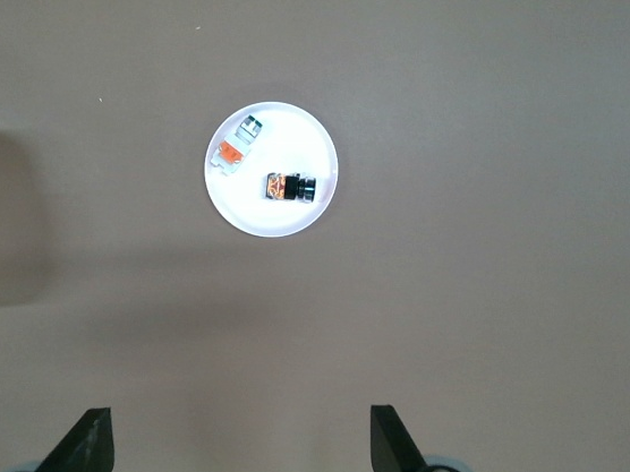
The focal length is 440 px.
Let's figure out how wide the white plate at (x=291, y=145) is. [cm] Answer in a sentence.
I'd say 18.5 centimeters.
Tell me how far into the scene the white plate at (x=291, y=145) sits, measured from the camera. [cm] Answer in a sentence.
I'd estimate 61.6 centimeters.
